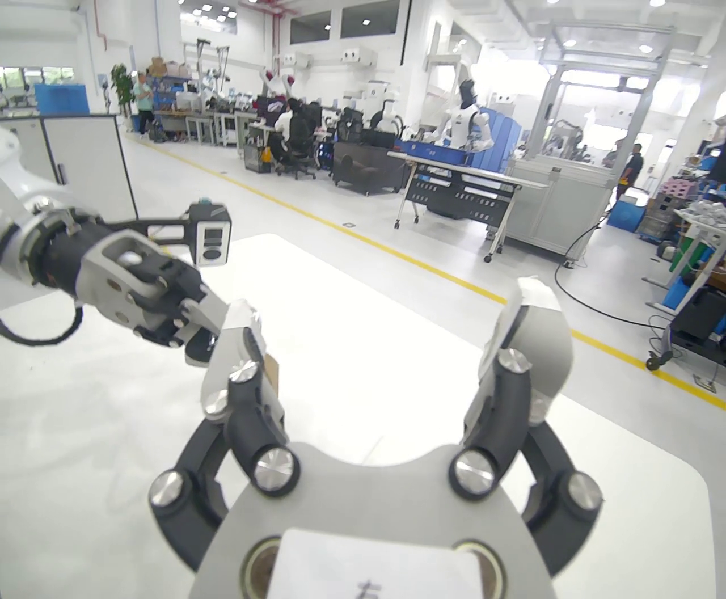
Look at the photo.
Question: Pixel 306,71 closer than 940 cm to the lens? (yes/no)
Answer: yes

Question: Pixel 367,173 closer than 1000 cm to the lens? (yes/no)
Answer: yes

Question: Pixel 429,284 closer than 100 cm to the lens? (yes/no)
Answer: no

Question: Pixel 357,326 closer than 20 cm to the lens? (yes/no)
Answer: no

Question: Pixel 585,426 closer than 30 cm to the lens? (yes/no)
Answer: no

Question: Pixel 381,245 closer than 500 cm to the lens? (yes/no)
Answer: yes

